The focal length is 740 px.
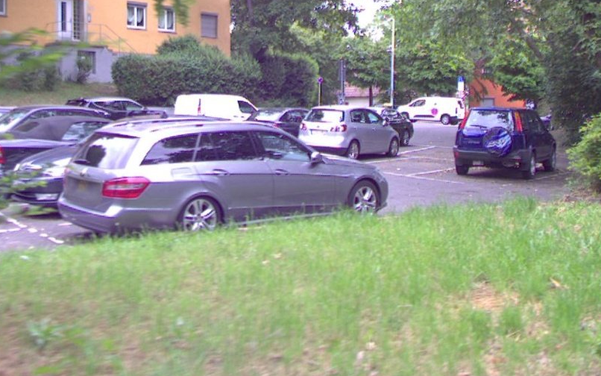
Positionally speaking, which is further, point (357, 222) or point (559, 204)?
point (559, 204)

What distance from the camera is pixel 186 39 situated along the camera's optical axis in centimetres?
3379

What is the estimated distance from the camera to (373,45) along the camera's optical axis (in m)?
58.2

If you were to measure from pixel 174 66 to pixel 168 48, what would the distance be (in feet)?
9.80

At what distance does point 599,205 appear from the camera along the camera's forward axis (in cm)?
1048

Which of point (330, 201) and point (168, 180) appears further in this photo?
point (330, 201)

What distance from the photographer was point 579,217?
9.33m

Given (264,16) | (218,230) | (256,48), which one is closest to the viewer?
(218,230)

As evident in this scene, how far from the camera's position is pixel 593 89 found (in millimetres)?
27621

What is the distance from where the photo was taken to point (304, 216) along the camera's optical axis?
29.5ft

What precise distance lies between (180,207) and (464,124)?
1114 centimetres

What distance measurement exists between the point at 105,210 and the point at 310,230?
237 centimetres

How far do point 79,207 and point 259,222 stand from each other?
216 centimetres

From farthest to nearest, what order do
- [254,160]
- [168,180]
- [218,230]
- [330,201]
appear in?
[330,201] > [254,160] > [168,180] > [218,230]

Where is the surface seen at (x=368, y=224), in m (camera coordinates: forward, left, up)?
(7.95, -0.69, -0.36)

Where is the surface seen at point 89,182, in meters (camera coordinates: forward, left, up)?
(8.65, 2.53, 0.06)

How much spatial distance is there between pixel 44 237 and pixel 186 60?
2377 centimetres

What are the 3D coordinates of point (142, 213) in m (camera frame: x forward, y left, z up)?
(8.27, 1.79, -0.28)

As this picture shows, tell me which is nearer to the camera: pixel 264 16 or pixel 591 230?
pixel 591 230

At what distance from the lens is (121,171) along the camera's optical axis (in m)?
8.24

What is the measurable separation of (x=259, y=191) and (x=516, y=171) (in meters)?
11.4

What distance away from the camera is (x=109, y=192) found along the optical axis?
27.5ft

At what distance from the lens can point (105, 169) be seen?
839cm
